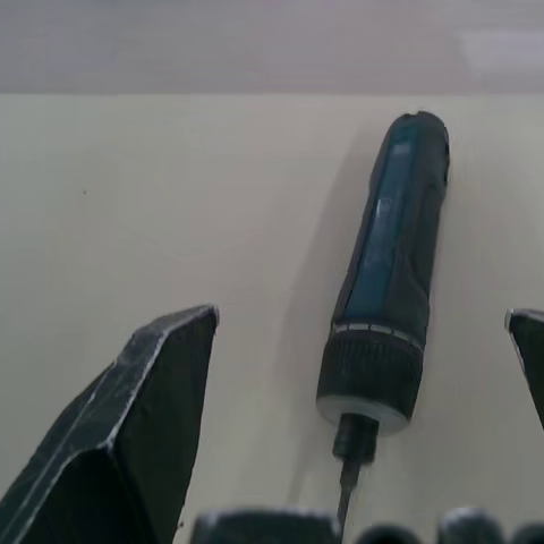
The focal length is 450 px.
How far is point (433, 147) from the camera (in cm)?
22.2
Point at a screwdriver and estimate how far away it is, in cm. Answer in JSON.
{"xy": [370, 380], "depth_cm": 14.7}
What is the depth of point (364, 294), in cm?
16.4
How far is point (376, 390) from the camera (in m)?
0.146
